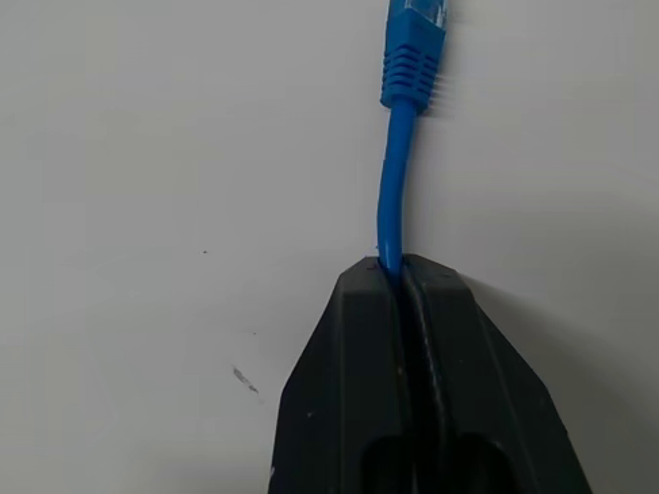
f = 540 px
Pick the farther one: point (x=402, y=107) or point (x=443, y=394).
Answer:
Point (x=402, y=107).
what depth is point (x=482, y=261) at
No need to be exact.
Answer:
Roughly 100 mm.
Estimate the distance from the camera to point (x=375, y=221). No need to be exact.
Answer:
Somewhere near 106 mm.
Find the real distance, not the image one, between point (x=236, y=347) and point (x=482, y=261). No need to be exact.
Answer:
~52 mm
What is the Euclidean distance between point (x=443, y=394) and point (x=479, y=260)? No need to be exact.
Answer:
About 42 mm, straight-line.
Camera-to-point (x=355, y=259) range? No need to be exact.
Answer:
Its depth is about 105 mm.
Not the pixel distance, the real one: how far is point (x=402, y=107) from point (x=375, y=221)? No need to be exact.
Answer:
Just about 24 mm.
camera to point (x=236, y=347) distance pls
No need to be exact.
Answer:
Close to 110 mm.
